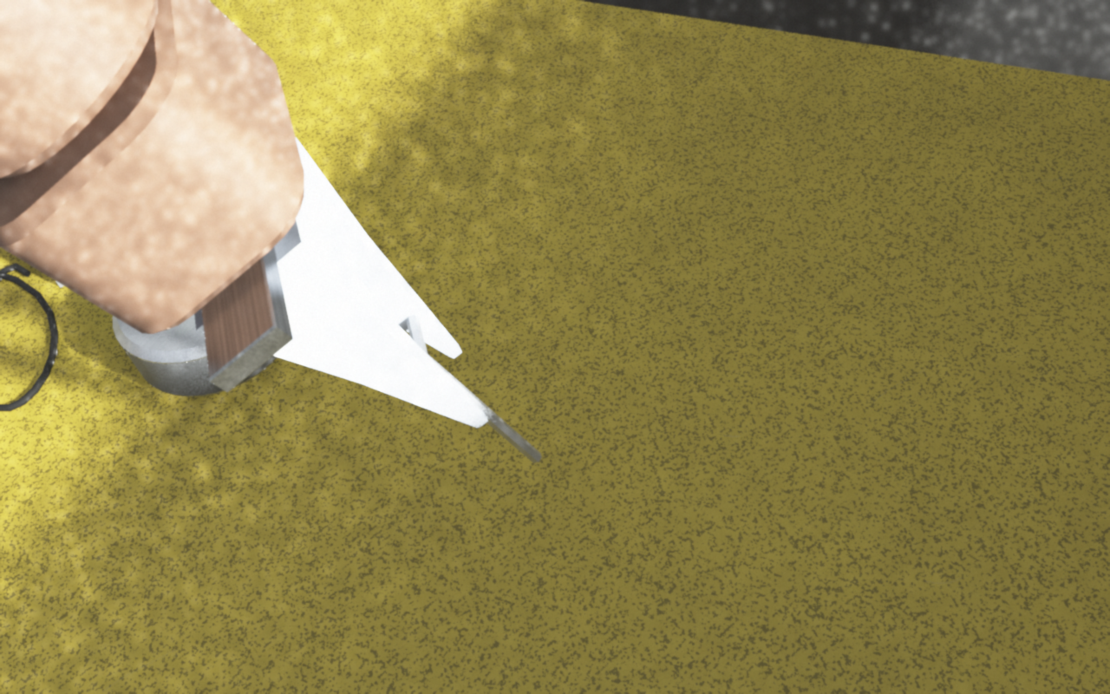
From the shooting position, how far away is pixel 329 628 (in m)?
0.42

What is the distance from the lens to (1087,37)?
70.7 centimetres

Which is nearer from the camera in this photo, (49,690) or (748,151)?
(49,690)

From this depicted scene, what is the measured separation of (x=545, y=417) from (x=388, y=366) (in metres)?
0.20

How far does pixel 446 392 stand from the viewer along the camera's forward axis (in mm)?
305

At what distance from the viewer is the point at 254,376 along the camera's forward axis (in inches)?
20.02

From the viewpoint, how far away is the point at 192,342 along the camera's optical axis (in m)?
0.49

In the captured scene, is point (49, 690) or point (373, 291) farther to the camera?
point (49, 690)

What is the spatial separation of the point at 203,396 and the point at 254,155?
1.017 feet

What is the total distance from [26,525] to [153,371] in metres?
0.09

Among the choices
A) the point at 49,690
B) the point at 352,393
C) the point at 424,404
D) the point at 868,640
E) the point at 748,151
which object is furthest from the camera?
the point at 748,151

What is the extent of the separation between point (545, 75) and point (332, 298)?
0.43 meters

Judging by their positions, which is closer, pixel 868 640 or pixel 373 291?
pixel 373 291

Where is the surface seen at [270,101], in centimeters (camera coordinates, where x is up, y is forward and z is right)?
(6.0, 25.0, -7.0)

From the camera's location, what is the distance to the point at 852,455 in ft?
1.45

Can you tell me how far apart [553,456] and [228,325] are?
0.823ft

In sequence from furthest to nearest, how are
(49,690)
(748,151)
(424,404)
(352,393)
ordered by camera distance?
(748,151)
(352,393)
(49,690)
(424,404)

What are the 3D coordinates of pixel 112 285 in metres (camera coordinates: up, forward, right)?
(0.013, 0.224, -0.097)

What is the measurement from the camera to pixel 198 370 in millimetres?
491

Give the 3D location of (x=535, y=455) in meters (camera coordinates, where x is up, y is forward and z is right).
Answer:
(-0.037, 0.349, -0.007)

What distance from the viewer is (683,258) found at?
0.53m

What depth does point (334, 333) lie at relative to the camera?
266mm
